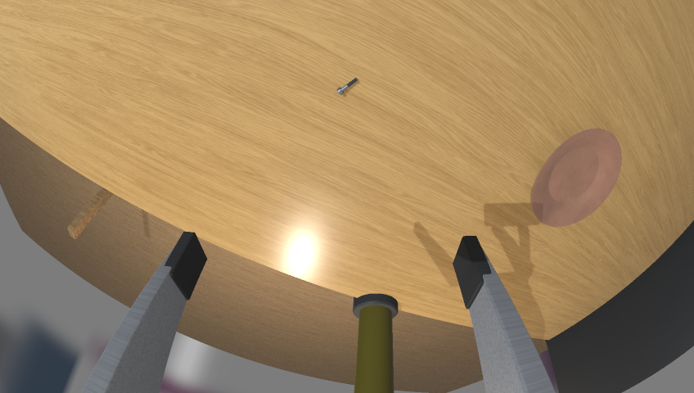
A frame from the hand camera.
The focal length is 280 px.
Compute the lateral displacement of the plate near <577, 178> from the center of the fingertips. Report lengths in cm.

Something like 33.7 cm to the right.

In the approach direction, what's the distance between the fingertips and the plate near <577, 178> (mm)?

Roughly 202 mm.

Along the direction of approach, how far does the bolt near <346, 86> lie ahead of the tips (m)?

That'd be 0.214 m.

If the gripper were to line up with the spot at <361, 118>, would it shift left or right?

The spot at <361, 118>? right.

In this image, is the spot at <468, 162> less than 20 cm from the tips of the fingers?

no

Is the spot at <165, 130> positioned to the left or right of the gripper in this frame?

Looks like left.

